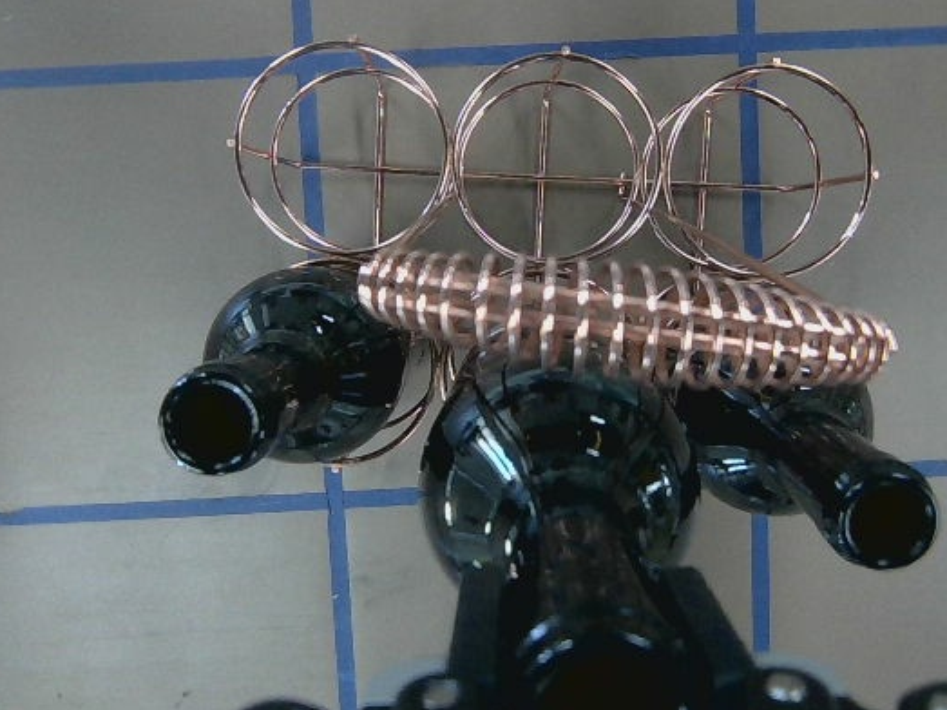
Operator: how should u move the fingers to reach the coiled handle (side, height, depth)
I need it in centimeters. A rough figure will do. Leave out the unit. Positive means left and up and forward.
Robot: (-1, 6, -2)
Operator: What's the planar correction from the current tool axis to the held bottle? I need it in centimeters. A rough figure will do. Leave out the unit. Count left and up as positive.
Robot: (0, 2)
